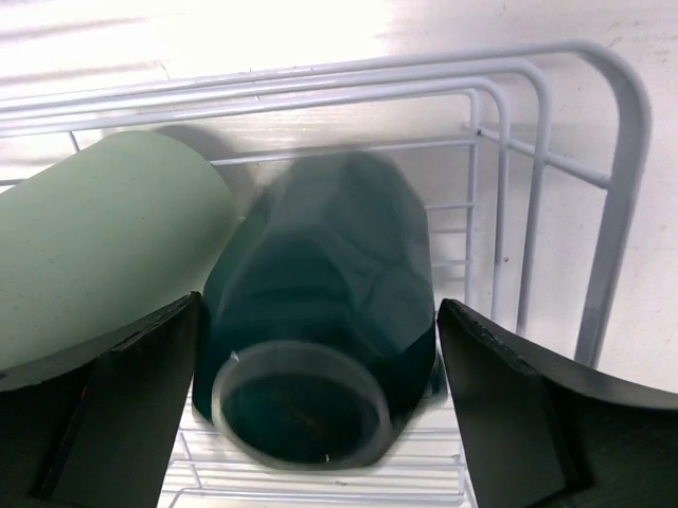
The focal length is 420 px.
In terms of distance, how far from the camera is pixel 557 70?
0.18m

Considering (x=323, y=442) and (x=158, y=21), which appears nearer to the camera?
(x=323, y=442)

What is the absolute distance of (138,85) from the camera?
0.21 metres

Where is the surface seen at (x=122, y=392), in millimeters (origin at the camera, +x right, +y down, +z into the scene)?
(-49, 31, 94)

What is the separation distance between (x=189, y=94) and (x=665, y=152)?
232 millimetres

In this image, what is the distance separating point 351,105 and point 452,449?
243 mm

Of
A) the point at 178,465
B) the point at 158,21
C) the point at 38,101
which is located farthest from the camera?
the point at 178,465

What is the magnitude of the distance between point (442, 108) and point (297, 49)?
2.89 inches

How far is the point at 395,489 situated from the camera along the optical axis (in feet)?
1.06

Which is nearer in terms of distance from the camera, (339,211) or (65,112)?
(339,211)

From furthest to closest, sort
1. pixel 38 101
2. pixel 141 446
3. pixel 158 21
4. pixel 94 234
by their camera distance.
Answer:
pixel 38 101 > pixel 158 21 > pixel 94 234 > pixel 141 446

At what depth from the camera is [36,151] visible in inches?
9.08

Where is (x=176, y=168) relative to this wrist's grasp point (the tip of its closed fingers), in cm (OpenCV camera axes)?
(-6.3, -5.5, 2.7)

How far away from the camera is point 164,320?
4.65 inches

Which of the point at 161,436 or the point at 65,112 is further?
the point at 65,112

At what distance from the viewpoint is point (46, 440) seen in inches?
2.74

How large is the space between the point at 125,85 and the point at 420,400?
0.669 feet

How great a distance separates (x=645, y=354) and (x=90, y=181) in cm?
29.8

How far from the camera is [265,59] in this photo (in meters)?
0.20

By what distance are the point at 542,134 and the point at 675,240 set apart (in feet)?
0.30

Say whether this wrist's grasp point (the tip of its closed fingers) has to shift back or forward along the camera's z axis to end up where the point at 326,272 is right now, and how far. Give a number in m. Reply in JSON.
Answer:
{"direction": "back", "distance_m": 0.034}

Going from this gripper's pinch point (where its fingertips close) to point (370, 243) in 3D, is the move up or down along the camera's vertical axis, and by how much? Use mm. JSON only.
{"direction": "up", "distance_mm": 22}

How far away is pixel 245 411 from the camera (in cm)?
10.9

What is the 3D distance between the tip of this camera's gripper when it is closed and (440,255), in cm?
10.4

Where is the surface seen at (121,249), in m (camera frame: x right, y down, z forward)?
(-0.070, -0.002, 0.133)

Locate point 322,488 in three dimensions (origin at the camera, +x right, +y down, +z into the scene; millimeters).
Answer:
(-12, 187, 332)

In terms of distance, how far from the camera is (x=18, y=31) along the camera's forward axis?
0.665 feet
